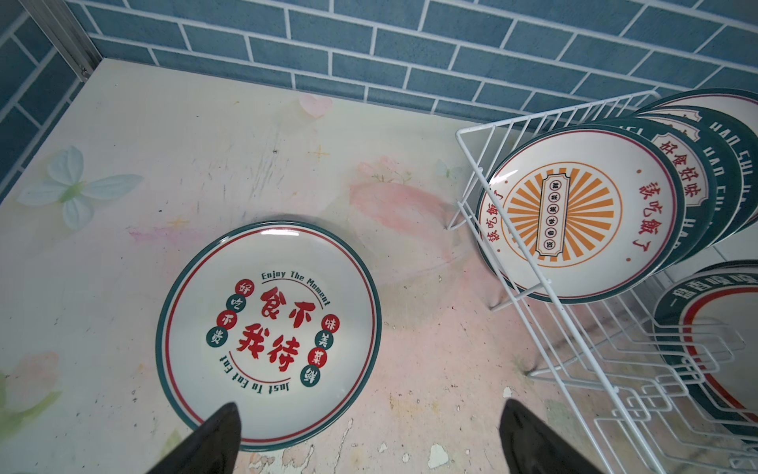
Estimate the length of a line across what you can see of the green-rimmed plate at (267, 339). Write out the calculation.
Physical size ≈ 20.0 cm
Edge pixels: (170, 291), (368, 376)
Size in pixels = √((368 − 170)² + (376 − 291)²) = 215 px
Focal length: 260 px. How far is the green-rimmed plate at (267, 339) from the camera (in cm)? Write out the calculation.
Depth = focal length × physical size / size in pixels = 260 × 20.0 / 215 = 24.2 cm
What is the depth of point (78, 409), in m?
0.234
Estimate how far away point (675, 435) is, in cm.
30.3
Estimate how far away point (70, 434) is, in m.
0.227
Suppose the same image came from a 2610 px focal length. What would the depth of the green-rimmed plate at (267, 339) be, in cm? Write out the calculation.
Depth = focal length × physical size / size in pixels = 2610 × 20.0 / 215 = 242.8 cm
